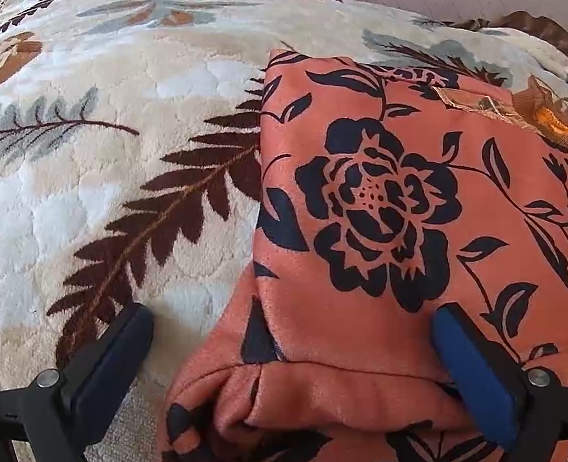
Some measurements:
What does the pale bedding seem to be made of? Soft, plush fabric.
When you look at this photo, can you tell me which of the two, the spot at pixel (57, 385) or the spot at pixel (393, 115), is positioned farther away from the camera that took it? the spot at pixel (393, 115)
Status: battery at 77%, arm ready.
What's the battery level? 77%
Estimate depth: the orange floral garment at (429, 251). 11.0 centimeters
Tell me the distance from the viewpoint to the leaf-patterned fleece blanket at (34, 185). 12.6 centimeters
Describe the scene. An orange-pink fabric item with a dark floral print lies folded on a pale, textured blanket decorated with brown and grey leaves. Two dark gripper fingers with blue inner surfaces reach in from the bottom left and right. A bit of tan and orange trim shows at the upper right of the floral fabric.
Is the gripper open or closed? It's open.
